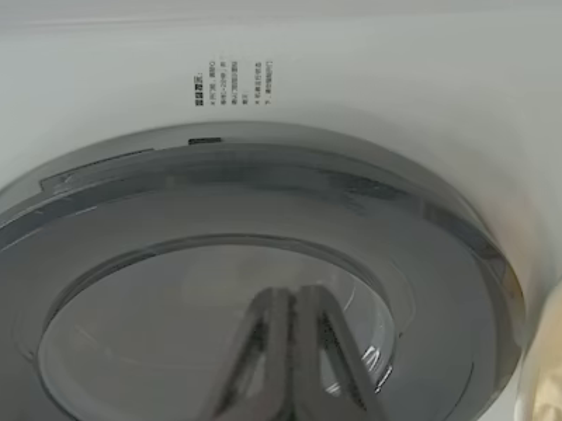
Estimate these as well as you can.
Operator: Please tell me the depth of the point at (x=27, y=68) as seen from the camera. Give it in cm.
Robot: 40.3
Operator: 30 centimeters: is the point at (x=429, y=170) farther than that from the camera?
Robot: yes
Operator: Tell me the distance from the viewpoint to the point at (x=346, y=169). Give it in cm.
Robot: 41.8
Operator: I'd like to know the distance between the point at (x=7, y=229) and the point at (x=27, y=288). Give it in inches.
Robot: 2.7
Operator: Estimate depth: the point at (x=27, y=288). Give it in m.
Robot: 0.484
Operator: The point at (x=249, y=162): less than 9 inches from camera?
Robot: no
